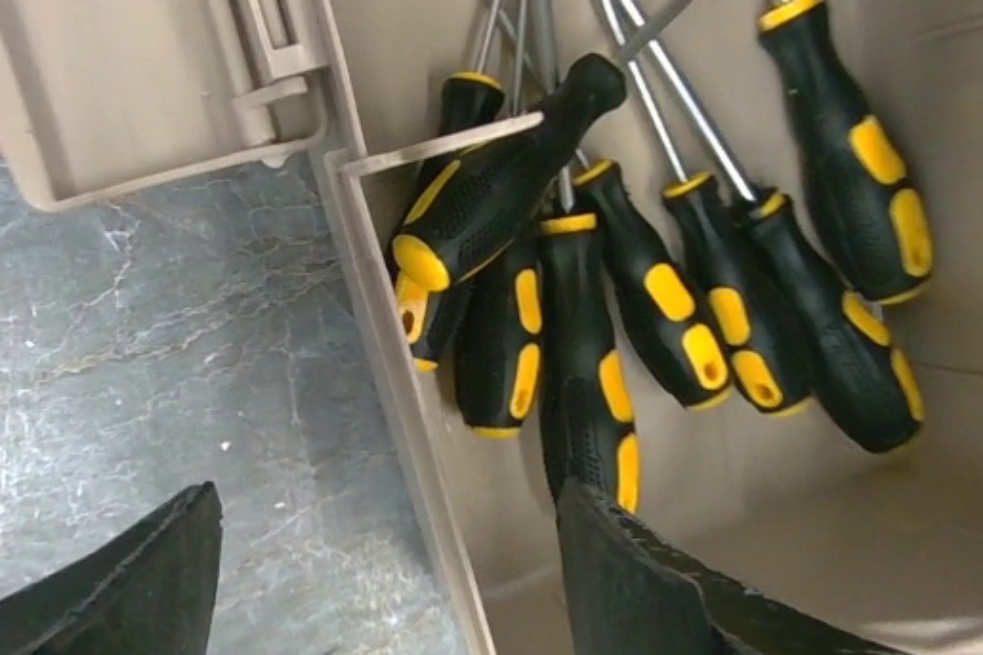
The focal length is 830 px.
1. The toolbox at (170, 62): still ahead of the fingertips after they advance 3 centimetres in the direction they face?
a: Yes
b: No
a
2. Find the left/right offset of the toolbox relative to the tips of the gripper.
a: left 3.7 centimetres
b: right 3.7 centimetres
a
